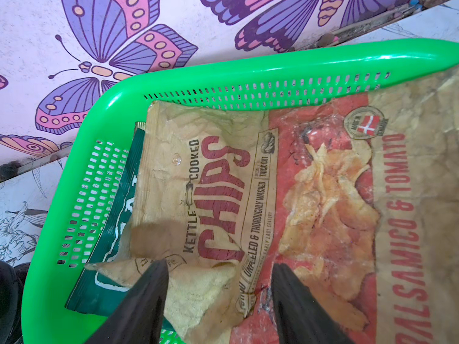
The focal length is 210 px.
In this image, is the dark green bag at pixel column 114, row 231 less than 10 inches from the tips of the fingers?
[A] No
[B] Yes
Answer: [B]
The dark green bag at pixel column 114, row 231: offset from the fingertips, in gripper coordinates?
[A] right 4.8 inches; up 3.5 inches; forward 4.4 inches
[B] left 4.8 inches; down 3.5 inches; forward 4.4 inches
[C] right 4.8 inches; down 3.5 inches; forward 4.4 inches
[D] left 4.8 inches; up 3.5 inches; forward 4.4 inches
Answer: [B]
